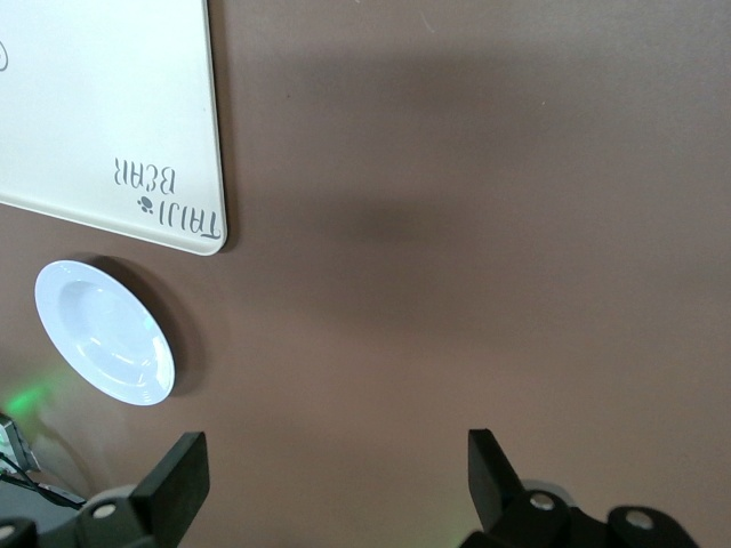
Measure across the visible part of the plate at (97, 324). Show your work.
Actual size ≈ 21.9 cm
Opposite edges: (42, 270), (167, 395)
Size in pixels = √((167 − 42)² + (395 − 270)²) = 177 px
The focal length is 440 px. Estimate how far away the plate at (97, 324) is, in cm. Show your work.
Distance = focal length × actual size ÷ size in pixels = 440 × 21.9 ÷ 177 = 54.4 cm
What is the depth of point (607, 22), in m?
0.27
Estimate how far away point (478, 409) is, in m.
0.44
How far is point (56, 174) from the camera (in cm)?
49.9
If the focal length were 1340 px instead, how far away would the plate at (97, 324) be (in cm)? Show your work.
Distance = focal length × actual size ÷ size in pixels = 1340 × 21.9 ÷ 177 = 165.8 cm
